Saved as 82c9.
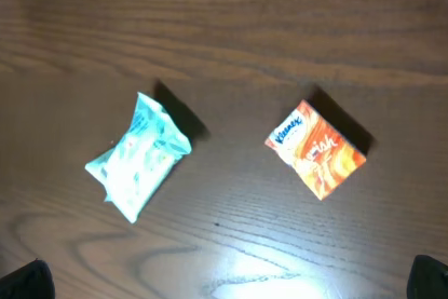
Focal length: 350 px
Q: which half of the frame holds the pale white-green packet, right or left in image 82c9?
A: left
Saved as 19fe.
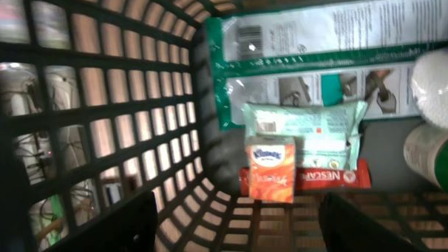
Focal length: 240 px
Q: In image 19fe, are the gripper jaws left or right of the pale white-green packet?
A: left
